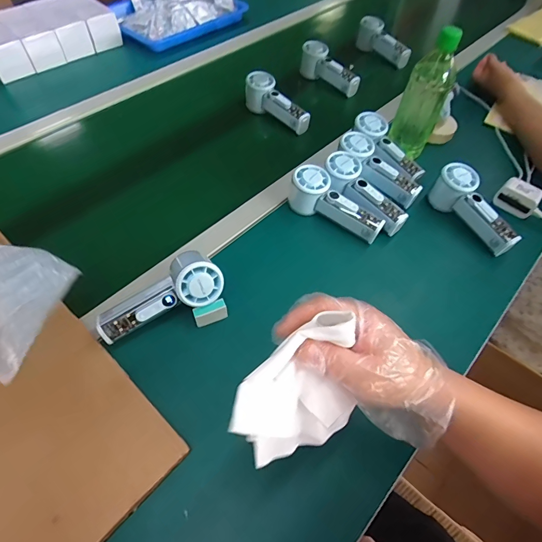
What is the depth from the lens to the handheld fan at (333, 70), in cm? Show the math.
Edge pixels: (301, 54), (360, 81)
Actual size across the line of sight ~ 14.5 cm
Size in the image = sqrt((360 - 301)**2 + (81 - 54)**2) = 65 px
Focal length ~ 360 px
Depth = focal length * actual size / size in the image = 360 * 14.5 / 65 = 80.3 cm
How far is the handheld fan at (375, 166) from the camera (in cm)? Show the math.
Edge pixels: (342, 136), (413, 202)
Actual size across the line of sight ~ 16.2 cm
Size in the image = sqrt((413 - 342)**2 + (202 - 136)**2) = 97 px
Depth = focal length * actual size / size in the image = 360 * 16.2 / 97 = 60.1 cm
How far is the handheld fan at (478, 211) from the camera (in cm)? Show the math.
Edge pixels: (438, 176), (520, 240)
Actual size across the line of sight ~ 16.8 cm
Size in the image = sqrt((520 - 438)**2 + (240 - 176)**2) = 104 px
Depth = focal length * actual size / size in the image = 360 * 16.8 / 104 = 58.2 cm
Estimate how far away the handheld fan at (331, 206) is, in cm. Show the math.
Edge pixels: (291, 183), (384, 222)
Actual size across the line of sight ~ 15.5 cm
Size in the image = sqrt((384 - 291)**2 + (222 - 183)**2) = 101 px
Depth = focal length * actual size / size in the image = 360 * 15.5 / 101 = 55.2 cm
